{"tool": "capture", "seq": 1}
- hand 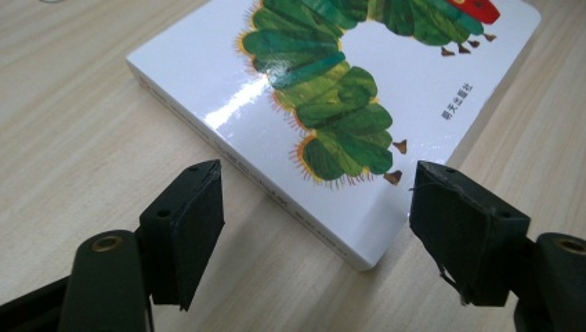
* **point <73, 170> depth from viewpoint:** 12.1 cm
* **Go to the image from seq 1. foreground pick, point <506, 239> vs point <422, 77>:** point <506, 239>
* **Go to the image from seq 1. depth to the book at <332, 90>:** 12.9 cm
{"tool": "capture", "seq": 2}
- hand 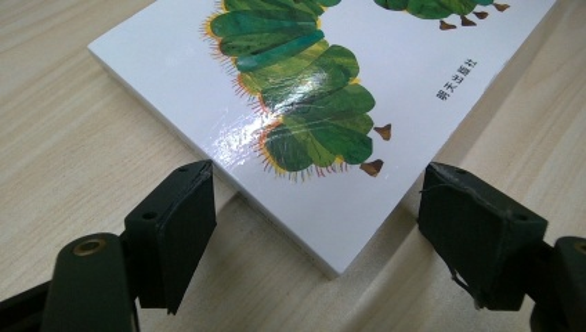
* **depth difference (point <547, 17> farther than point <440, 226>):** 6.6 cm
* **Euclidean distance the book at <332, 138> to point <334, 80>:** 2.3 cm
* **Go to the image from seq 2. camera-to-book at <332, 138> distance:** 9.2 cm
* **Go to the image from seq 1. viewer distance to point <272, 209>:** 12.2 cm
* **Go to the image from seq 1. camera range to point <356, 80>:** 13.3 cm
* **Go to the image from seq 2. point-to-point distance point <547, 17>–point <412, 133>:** 12.3 cm
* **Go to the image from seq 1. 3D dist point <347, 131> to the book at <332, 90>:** 2.0 cm
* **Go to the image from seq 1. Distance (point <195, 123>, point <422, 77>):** 10.4 cm
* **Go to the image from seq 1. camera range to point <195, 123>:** 12.4 cm
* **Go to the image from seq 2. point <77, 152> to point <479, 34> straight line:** 16.2 cm
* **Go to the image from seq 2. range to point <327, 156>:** 9.0 cm
